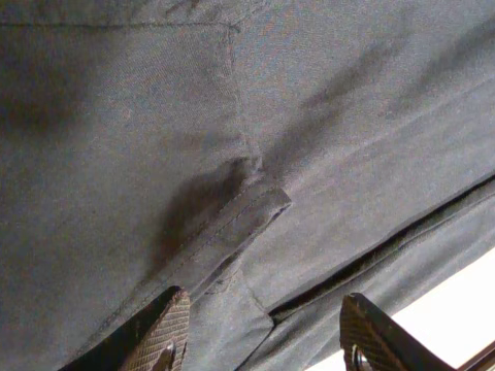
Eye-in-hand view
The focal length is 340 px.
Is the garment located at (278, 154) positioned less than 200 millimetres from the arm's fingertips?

yes

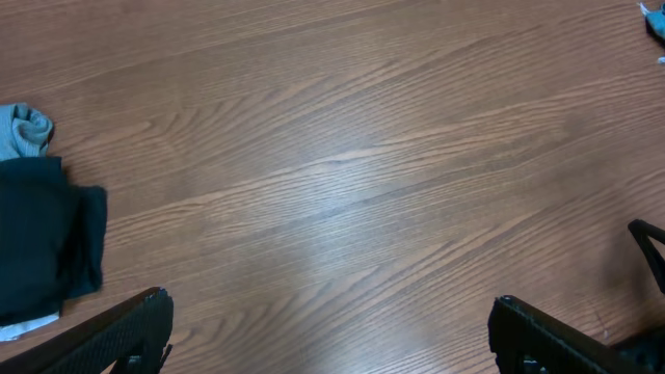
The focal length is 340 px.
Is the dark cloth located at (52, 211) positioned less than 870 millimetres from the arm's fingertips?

yes

